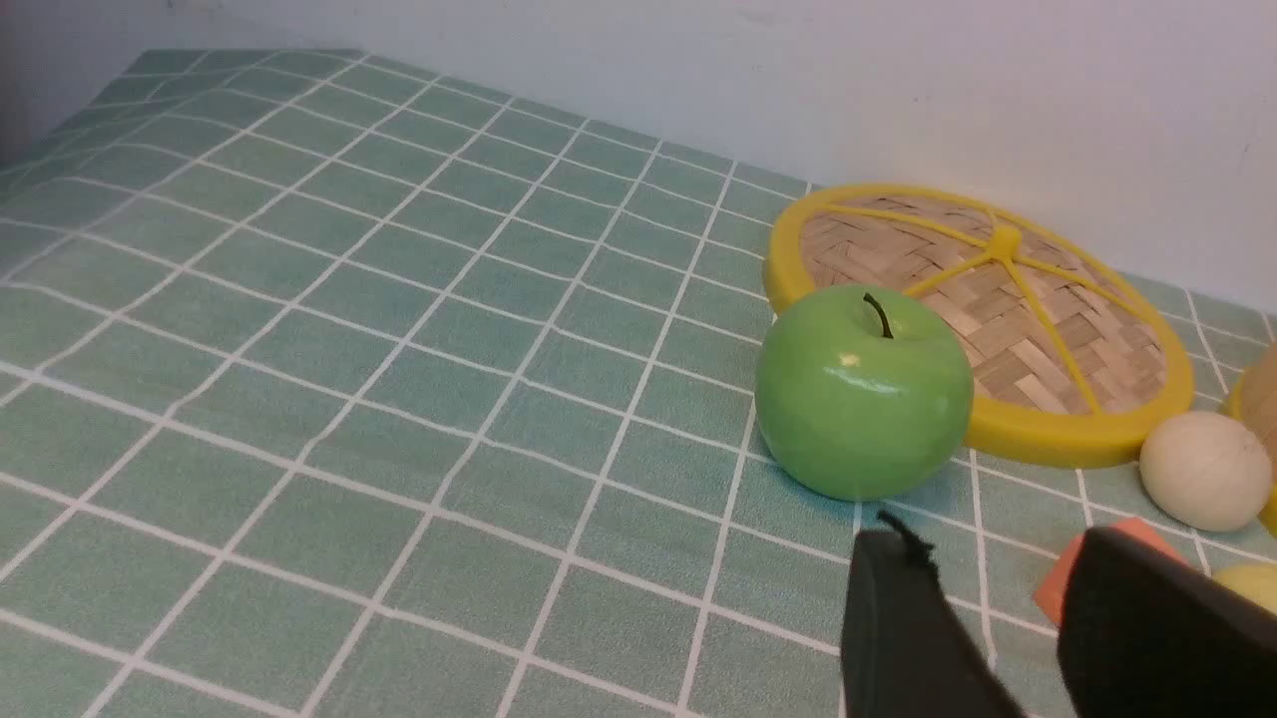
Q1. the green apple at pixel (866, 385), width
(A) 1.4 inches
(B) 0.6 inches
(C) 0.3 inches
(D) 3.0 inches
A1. D

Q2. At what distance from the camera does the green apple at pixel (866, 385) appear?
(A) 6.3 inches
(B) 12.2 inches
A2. B

